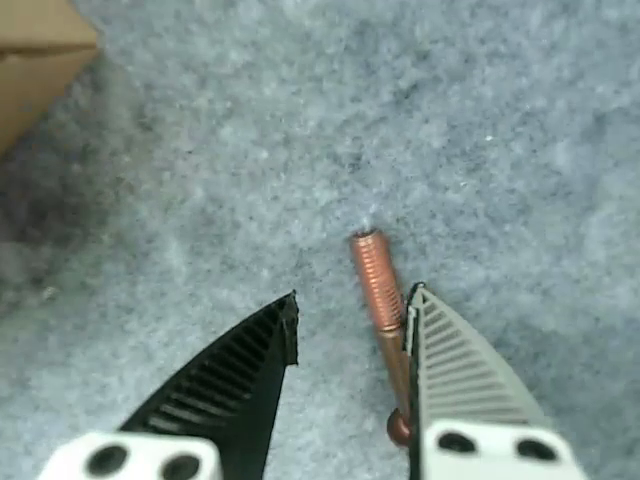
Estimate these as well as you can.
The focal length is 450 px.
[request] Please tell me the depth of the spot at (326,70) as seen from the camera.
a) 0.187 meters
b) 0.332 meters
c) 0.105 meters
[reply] c)
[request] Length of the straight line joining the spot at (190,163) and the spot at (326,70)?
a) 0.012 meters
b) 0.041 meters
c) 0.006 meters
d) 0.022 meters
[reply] b)
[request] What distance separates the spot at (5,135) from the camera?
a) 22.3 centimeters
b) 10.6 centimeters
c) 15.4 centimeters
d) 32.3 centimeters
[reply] b)
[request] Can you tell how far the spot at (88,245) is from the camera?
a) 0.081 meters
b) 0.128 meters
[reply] b)
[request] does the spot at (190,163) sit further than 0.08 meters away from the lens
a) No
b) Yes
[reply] b)
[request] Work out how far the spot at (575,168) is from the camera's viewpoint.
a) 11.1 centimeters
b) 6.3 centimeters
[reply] a)
